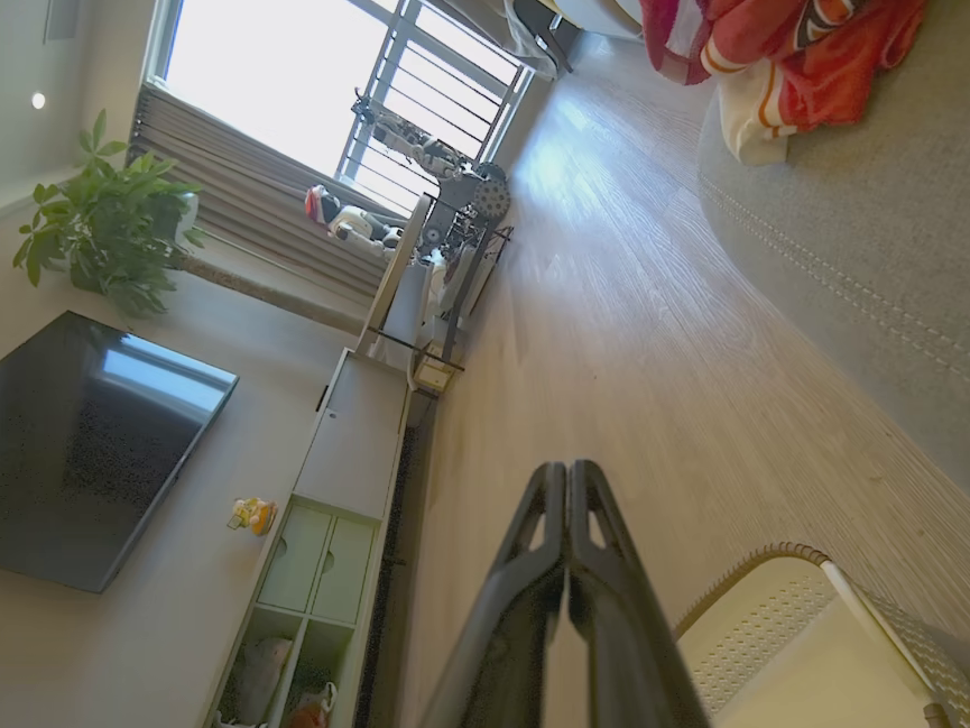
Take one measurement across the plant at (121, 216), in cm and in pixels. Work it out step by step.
Actual span: about 75.1 cm
Endpoints: (37, 185), (176, 237)
Span in pixels = sqrt((176 - 37)^2 + (237 - 185)^2) = 148 px
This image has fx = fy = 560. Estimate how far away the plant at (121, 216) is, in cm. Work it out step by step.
Depth = focal length * actual span / span in pixels = 560 * 75.1 / 148 = 284.2 cm
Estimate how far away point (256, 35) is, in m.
3.299
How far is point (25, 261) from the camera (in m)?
2.710
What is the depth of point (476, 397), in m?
2.084
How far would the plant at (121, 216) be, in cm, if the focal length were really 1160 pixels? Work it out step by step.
Depth = focal length * actual span / span in pixels = 1160 * 75.1 / 148 = 588.6 cm
